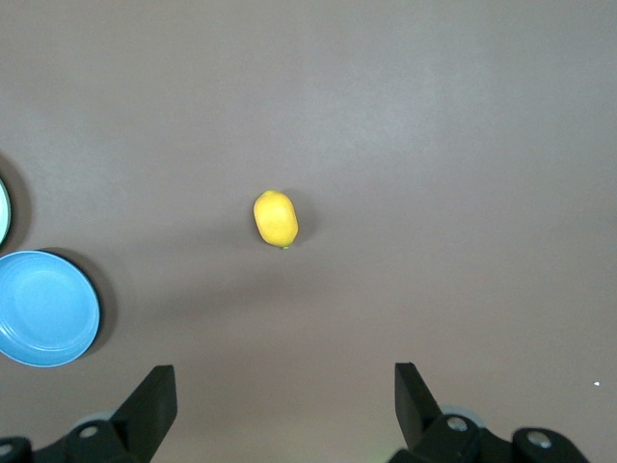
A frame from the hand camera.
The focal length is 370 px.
Moving sideways at a steady speed, the blue plate at (50, 313) would exit the picture quickest by heading which way, right or left?
a) right b) left
-> b
In a top-bottom mirrored copy of this photo, which side shows the blue plate at (50, 313), right or left?
a) left b) right
-> a
